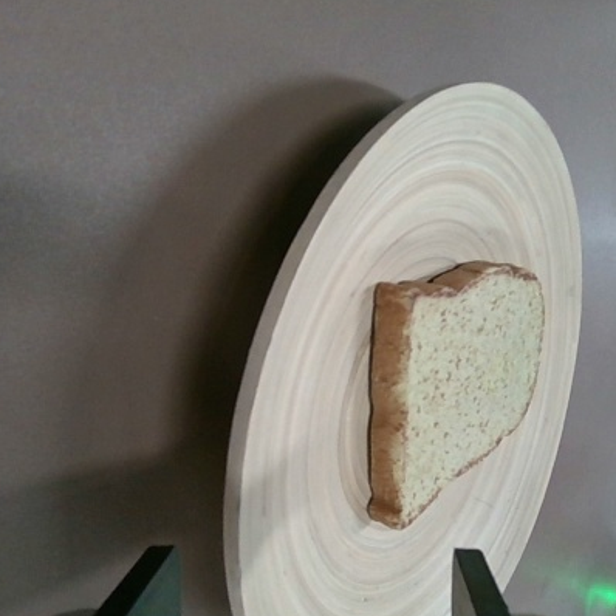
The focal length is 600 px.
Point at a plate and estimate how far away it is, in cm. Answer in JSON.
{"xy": [458, 178], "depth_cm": 27.4}
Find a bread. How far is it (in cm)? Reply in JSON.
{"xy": [458, 336], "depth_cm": 29.1}
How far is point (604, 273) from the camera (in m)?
0.605
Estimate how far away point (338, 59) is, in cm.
24.1
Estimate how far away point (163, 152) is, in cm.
18.5
